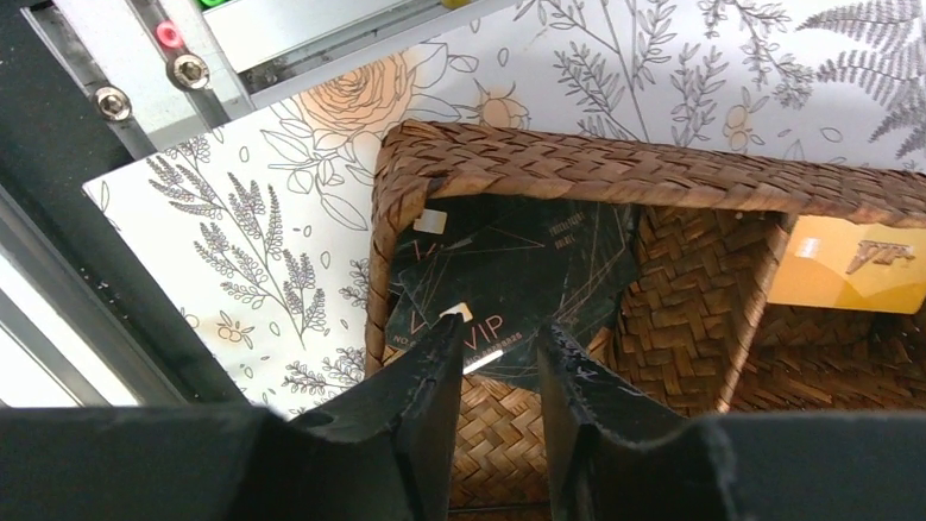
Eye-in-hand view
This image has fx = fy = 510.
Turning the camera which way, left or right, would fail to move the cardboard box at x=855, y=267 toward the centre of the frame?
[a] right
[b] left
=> [b]
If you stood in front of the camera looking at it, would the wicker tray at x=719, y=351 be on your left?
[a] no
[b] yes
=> [b]
